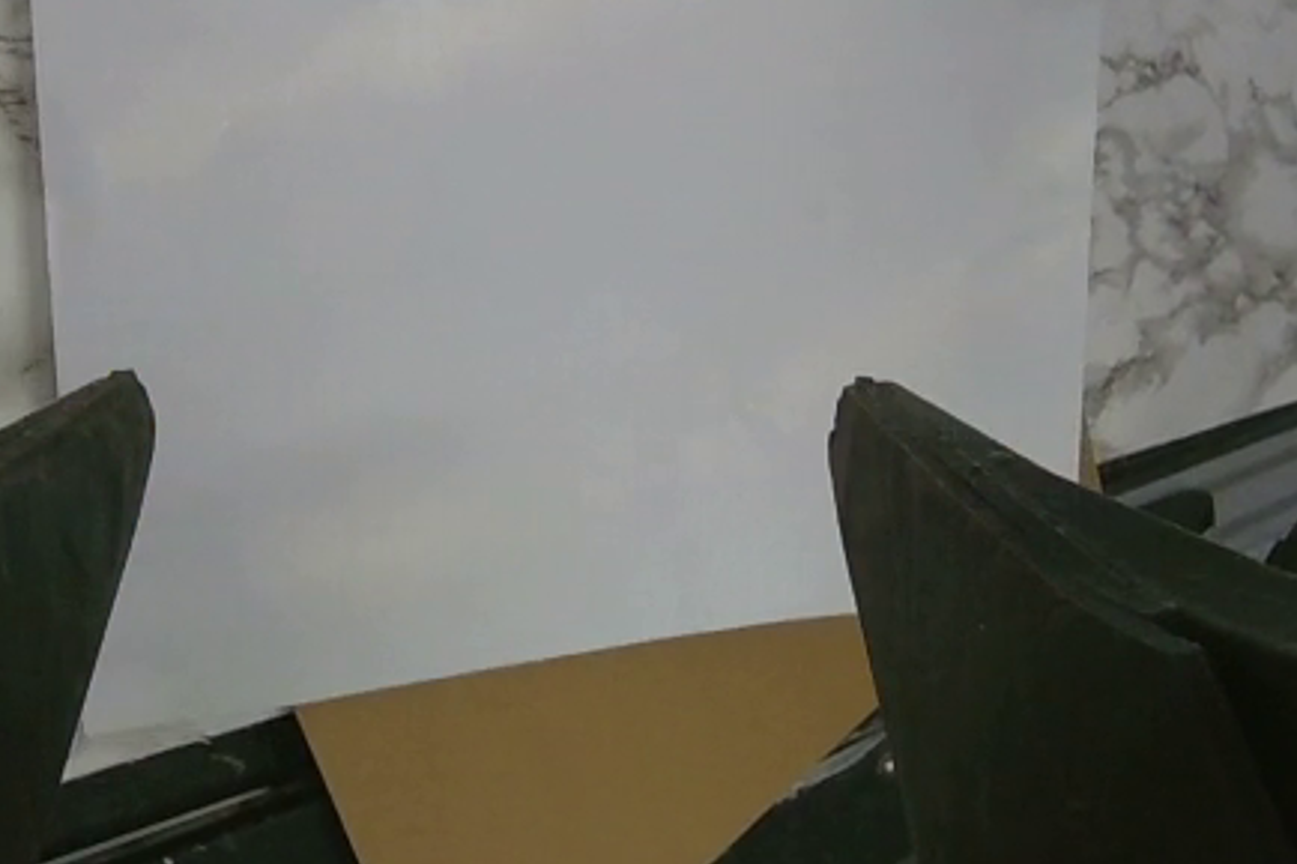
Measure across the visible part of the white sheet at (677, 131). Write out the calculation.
Actual size ≈ 29.2 cm
Edges: (43, 131), (1092, 131)
Size in the image = 1092 - 43 = 1049 px
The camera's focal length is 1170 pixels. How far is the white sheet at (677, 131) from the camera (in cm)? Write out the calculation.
Distance = focal length · actual size / size in the image = 1170 · 29.2 / 1049 = 32.6 cm
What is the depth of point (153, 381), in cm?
30.8
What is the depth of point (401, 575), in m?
0.329
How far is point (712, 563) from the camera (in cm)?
35.0
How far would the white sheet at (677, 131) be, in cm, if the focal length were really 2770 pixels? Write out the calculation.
Distance = focal length · actual size / size in the image = 2770 · 29.2 / 1049 = 77.1 cm
